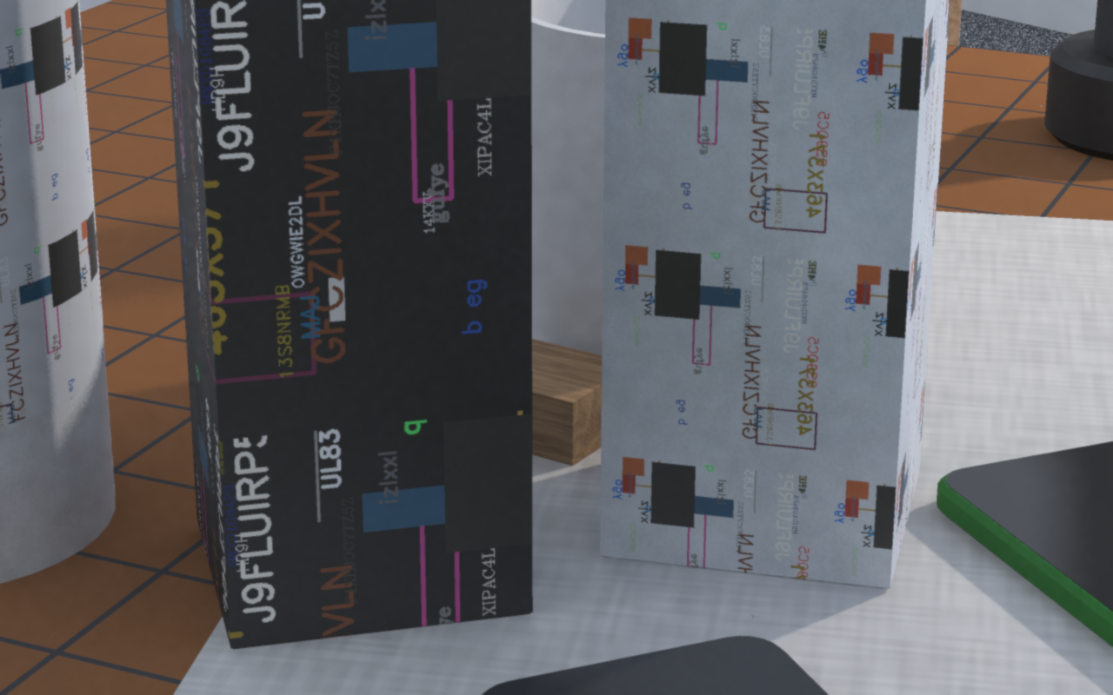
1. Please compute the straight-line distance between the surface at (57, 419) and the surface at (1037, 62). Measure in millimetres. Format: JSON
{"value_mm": 566}
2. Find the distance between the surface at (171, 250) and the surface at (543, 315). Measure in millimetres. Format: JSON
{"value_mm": 177}
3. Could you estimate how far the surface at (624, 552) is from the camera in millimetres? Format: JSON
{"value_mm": 576}
